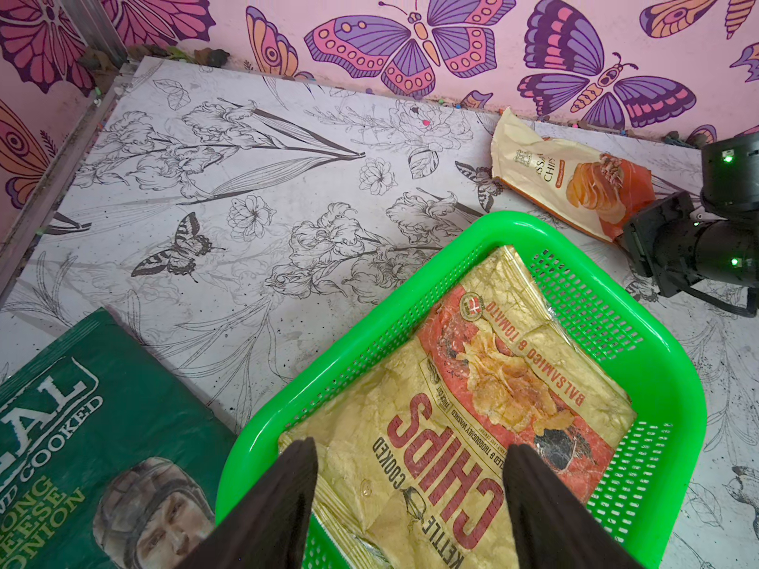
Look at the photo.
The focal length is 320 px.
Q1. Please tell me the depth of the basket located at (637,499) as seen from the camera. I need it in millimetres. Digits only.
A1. 263

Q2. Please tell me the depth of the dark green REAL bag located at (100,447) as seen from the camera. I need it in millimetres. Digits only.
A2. 263

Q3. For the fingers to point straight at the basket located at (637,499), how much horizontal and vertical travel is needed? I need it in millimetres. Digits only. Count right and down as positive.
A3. (186, 182)

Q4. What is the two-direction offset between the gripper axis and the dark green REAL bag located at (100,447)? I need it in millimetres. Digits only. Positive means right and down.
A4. (-257, 147)

